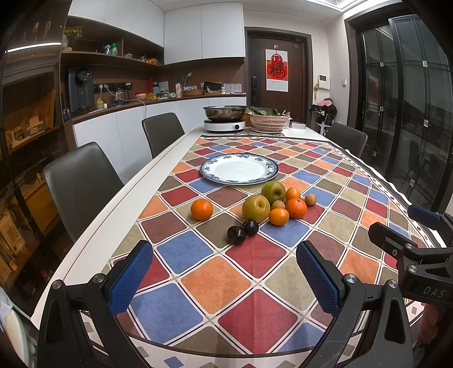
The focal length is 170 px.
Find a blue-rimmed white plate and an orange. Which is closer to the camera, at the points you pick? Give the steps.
Blue-rimmed white plate: at (236, 169), depth ~ 49.2 cm
Orange: at (296, 206), depth ~ 29.0 cm
Compare the depths: 29.0 < 49.2
Closer: orange
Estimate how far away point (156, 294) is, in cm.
18.1
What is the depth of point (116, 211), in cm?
33.8
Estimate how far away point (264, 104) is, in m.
2.269
